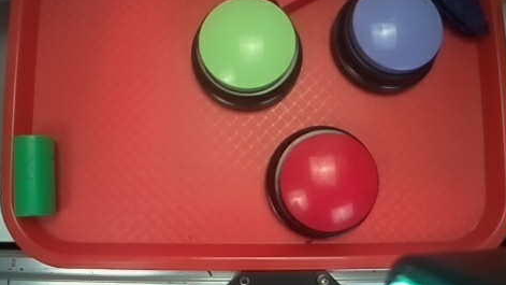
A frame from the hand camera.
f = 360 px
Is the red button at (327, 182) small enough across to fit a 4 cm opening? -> no
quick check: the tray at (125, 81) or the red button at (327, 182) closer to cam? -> the red button
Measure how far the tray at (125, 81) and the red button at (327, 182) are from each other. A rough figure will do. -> around 18 cm
